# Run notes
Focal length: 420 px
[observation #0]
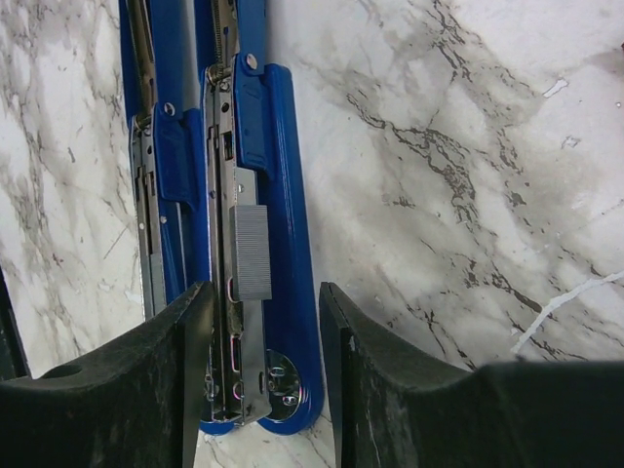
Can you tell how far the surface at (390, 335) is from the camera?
9.6 centimeters
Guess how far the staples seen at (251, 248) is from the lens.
15.5 centimeters
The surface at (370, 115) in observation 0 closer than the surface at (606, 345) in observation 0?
no
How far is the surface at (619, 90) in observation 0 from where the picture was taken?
12.4 centimeters
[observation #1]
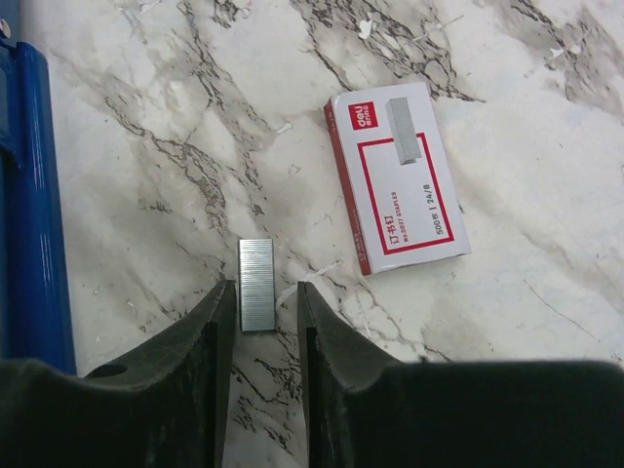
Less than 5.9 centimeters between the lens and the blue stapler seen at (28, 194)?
no
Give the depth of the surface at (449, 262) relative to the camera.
16.8 centimeters
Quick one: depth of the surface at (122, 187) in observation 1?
15.2 centimeters
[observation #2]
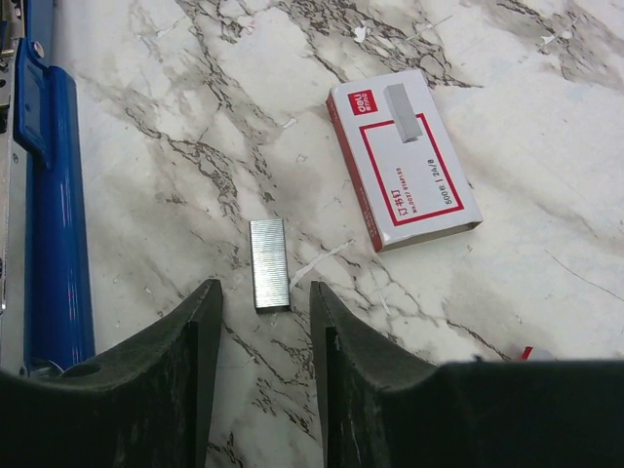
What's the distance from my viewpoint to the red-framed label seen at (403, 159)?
16.3 centimeters
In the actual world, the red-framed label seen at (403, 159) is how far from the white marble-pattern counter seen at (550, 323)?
8.0 centimeters
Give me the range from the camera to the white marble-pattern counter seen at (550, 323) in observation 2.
15.8 centimeters
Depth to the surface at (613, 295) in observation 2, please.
16.3 centimeters
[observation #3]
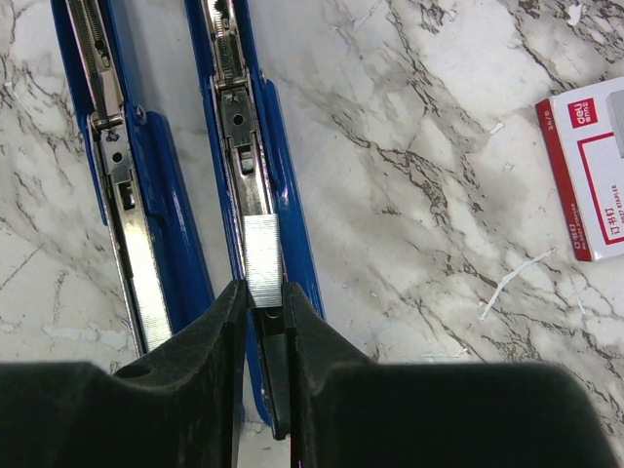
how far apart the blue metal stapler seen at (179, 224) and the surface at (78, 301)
6.2 centimeters
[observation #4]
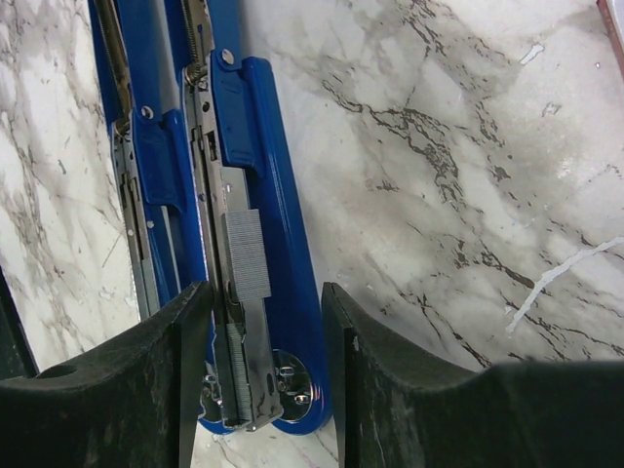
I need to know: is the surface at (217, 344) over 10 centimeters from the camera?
yes
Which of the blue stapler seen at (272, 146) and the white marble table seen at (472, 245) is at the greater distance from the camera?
the blue stapler
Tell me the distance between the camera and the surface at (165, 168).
18.6 centimeters
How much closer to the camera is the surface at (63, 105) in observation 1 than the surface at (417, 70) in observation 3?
3.1 centimeters
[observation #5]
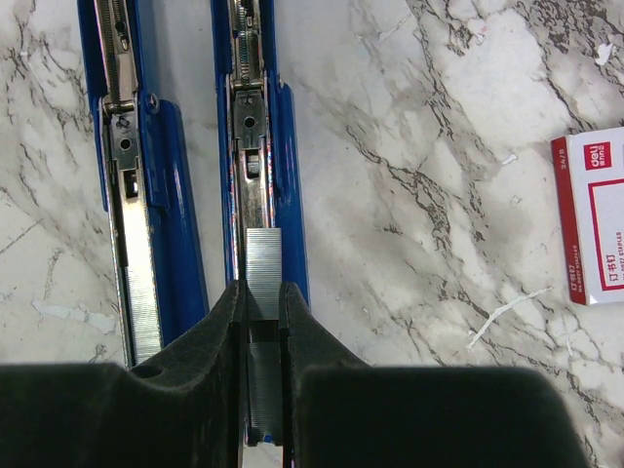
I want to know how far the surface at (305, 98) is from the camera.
18.3 centimeters
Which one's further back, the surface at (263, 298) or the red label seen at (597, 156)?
the red label seen at (597, 156)
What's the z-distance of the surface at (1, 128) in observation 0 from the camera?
32.2 centimeters
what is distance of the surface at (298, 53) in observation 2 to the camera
18.8 centimeters
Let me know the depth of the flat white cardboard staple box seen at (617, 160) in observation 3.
17.4 centimeters
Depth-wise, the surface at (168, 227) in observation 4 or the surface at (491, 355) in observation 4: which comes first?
the surface at (491, 355) in observation 4
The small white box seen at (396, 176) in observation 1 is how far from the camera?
15.9 centimeters
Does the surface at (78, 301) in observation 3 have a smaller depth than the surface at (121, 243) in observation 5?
no
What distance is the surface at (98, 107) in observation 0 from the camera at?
25.3 centimeters
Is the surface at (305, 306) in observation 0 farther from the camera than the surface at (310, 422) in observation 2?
yes
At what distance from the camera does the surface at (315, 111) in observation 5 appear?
18.3 centimeters
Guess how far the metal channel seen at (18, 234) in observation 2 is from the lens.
13.0 centimeters
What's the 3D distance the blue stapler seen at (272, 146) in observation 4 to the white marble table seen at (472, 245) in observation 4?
8.1 centimeters
